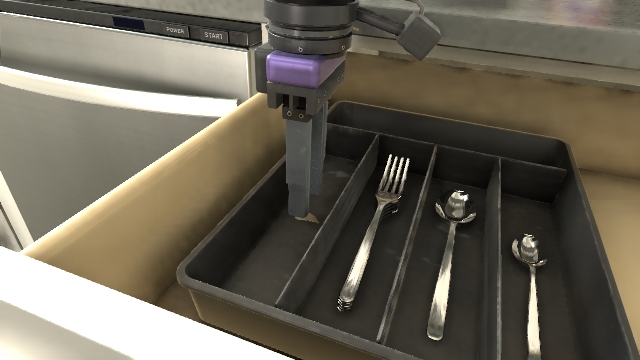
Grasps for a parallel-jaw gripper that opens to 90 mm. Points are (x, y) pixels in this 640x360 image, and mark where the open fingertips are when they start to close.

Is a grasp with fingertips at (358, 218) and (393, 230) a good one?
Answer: Yes

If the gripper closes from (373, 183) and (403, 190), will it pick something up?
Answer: No

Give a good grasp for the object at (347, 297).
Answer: [[360, 228], [389, 235]]

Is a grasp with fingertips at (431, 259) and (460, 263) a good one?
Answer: Yes

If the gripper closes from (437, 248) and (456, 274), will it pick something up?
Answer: No

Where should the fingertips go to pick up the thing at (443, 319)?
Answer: [[425, 269], [463, 279]]

